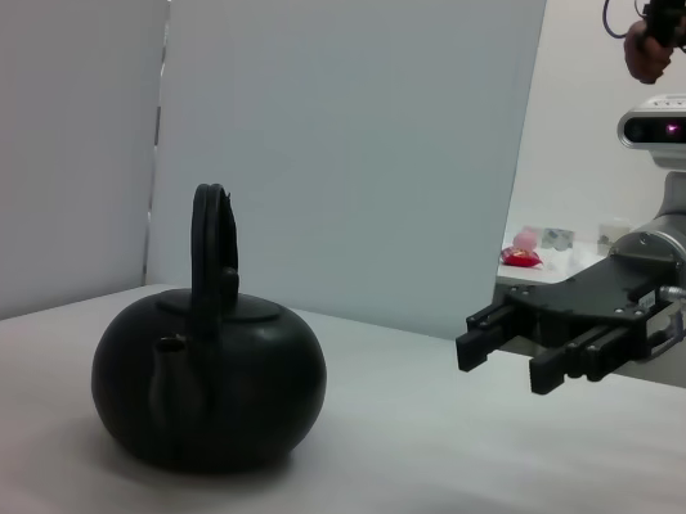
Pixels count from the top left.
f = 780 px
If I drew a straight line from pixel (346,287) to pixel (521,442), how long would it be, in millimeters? 355 mm or so.
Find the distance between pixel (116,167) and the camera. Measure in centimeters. 81 cm from the camera.
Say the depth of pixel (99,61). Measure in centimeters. Looks like 76 cm.
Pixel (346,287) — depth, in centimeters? I'd estimate 86 cm.
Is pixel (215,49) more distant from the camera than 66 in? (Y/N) N
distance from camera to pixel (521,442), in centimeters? About 53 cm from the camera.
